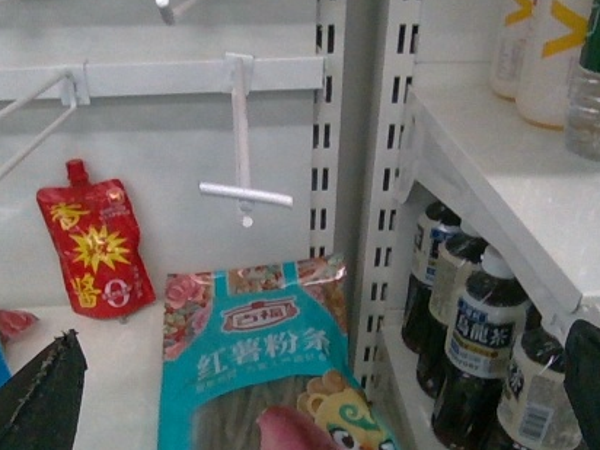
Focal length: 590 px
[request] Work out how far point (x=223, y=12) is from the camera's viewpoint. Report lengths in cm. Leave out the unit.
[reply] 52.0
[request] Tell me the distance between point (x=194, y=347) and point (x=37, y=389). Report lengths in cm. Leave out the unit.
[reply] 49.8
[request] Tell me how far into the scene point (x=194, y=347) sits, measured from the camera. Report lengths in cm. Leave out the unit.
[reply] 56.3
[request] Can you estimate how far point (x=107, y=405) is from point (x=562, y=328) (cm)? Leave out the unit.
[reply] 39.6
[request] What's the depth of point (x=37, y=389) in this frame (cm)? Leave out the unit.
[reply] 7.9
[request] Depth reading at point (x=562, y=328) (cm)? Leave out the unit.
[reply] 29.8
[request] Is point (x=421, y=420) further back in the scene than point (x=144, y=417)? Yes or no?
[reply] Yes.
